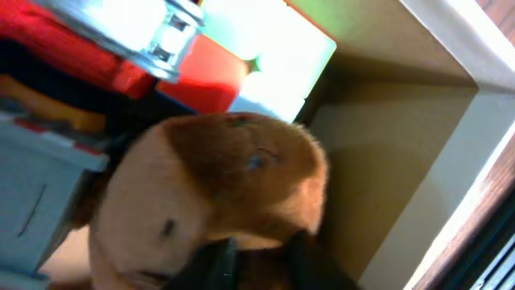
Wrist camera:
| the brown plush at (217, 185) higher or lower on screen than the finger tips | higher |
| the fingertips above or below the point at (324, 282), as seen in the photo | above |
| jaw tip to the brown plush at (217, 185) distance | 3.7 centimeters |
